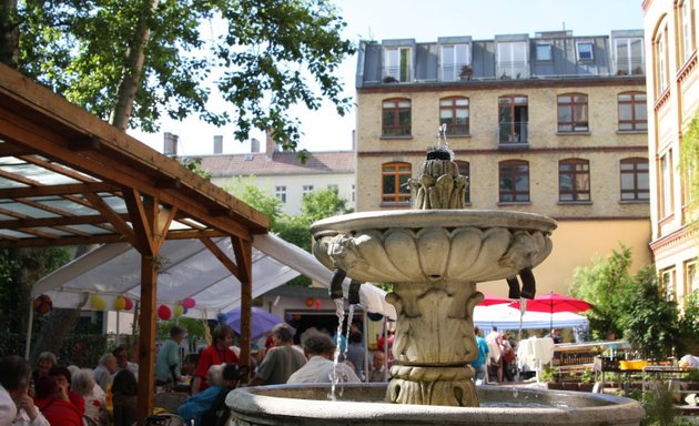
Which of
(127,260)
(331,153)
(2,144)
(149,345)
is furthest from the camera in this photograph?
(331,153)

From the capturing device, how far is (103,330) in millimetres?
25922

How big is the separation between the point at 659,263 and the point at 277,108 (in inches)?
584

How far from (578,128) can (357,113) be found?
387 inches

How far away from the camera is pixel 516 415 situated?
4.35 meters

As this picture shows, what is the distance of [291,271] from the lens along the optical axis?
55.2 feet

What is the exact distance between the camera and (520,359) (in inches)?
992

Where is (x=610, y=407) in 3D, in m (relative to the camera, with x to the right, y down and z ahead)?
(1.32, 0.98, 4.66)

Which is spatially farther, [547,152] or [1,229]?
[547,152]

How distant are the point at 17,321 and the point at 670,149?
1765cm

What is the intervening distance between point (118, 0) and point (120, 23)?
73 centimetres

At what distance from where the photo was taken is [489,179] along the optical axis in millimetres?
40844

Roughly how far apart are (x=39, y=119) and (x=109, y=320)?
27.1 meters

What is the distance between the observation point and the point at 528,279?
225 inches

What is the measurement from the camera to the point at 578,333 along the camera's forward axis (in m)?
34.0

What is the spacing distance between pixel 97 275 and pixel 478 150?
28.4m

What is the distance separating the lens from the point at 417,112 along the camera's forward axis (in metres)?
41.8

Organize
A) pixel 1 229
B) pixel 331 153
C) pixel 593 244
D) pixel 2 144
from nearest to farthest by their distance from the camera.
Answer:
pixel 2 144 < pixel 1 229 < pixel 593 244 < pixel 331 153

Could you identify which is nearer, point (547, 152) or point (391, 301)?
point (391, 301)

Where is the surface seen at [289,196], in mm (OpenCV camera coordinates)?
(-4944, -1315, 75688)

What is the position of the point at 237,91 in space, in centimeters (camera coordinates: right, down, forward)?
(-217, -236, 1800)

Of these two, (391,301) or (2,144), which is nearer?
(391,301)

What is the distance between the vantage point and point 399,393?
592 cm
